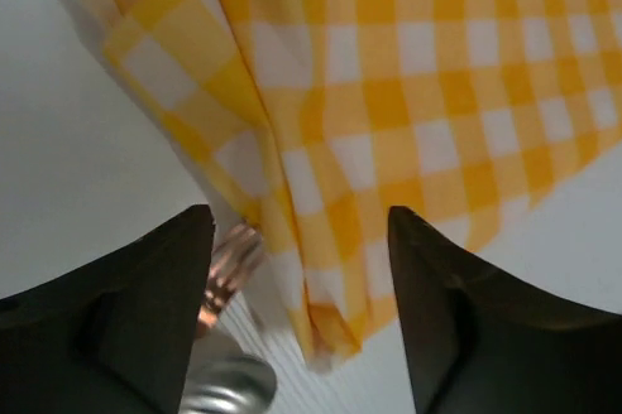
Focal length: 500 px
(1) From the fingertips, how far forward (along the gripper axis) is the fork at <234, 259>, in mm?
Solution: 25 millimeters
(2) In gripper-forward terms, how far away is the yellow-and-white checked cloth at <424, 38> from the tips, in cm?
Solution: 12.7 centimeters
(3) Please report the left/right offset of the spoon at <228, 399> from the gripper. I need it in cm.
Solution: left by 3.6 centimeters
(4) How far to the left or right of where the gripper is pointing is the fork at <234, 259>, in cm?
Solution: left by 3.6 centimeters
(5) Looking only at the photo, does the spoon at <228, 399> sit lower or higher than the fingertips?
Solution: lower
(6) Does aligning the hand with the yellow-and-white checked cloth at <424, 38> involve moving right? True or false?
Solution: true
